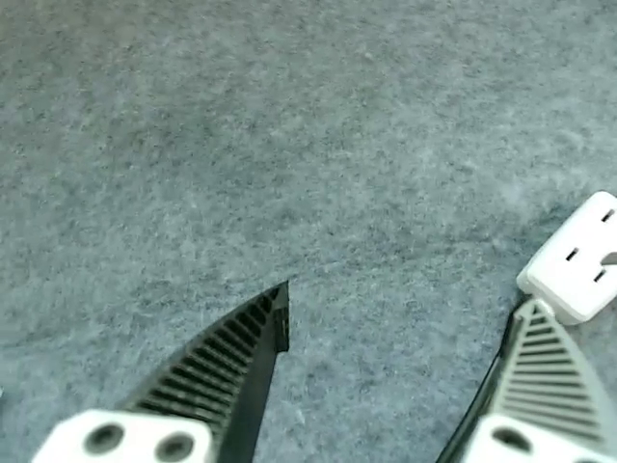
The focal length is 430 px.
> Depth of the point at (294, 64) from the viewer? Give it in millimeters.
247 mm
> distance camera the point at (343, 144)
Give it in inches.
8.8 in
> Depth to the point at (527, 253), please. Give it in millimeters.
189 mm
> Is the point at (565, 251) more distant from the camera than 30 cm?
no
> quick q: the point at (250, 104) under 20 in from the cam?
yes
